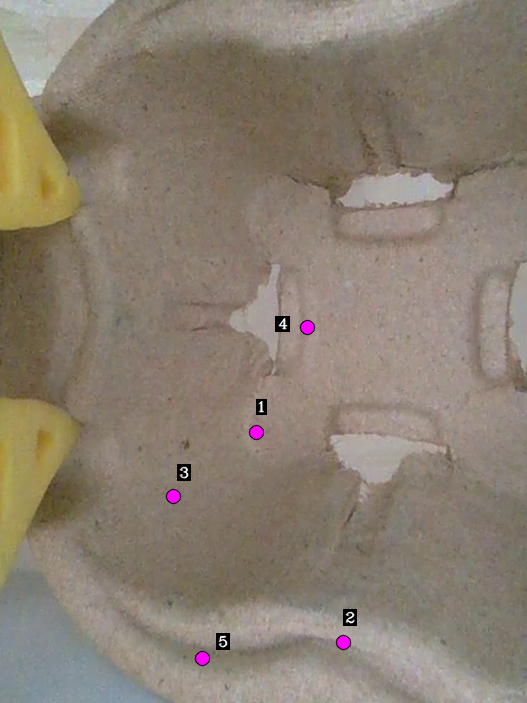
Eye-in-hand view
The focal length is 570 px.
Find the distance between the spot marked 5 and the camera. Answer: Approximately 7.8 centimetres.
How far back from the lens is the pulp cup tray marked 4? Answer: Approximately 10.8 centimetres.
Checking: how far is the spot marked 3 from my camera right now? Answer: Approximately 9.7 centimetres.
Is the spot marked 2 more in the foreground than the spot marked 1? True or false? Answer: True.
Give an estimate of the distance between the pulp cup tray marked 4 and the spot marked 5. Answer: Approximately 5.6 centimetres.
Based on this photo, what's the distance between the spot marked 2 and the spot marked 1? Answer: Approximately 4.3 centimetres.
